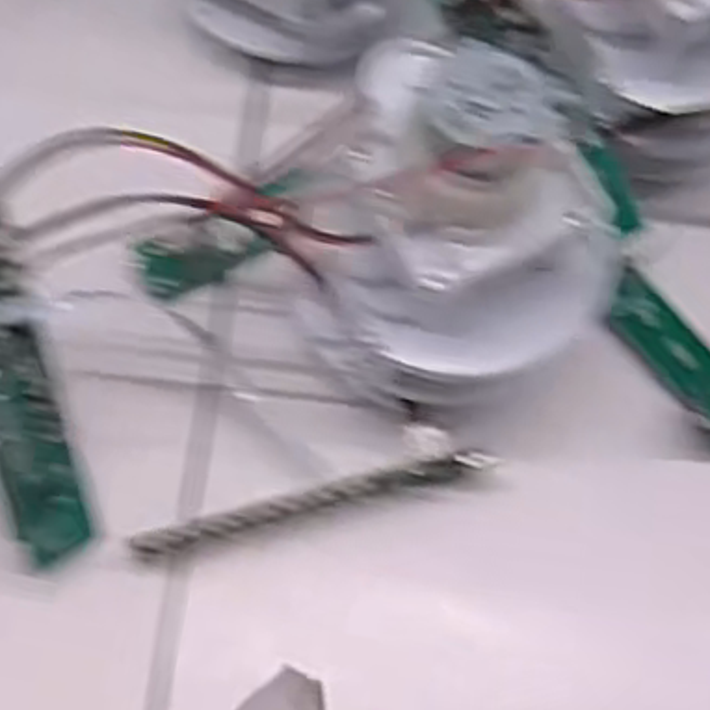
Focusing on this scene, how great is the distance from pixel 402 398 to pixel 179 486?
2.23 inches

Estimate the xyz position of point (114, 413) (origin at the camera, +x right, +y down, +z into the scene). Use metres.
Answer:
(-0.057, 0.014, 0.288)

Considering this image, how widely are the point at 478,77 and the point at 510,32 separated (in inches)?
2.82

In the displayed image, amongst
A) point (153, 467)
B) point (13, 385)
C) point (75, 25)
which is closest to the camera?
point (13, 385)

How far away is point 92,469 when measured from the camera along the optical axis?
28.1 centimetres

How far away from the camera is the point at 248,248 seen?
1.022ft

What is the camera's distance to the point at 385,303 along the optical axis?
26.7cm

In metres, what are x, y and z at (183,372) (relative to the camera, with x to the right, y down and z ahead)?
(-0.042, 0.004, 0.294)

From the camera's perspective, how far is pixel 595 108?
0.300 meters

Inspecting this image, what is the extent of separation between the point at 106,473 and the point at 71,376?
0.97 inches

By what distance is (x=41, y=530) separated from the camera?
0.870 feet

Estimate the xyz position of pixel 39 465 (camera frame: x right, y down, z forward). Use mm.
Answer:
(-69, 24, 264)

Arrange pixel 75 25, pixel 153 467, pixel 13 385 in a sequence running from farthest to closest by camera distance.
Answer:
pixel 75 25, pixel 153 467, pixel 13 385

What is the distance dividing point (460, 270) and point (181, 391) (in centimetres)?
8.3

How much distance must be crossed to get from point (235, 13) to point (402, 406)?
0.118 meters

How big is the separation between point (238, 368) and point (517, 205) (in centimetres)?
7.9

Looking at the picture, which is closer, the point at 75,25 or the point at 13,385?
the point at 13,385

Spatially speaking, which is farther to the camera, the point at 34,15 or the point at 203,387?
the point at 34,15

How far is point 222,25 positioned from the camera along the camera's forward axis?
328 millimetres

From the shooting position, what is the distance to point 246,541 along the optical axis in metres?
0.276

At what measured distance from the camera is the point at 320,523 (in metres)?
0.279

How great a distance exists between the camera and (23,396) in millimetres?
262

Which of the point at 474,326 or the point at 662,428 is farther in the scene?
the point at 662,428
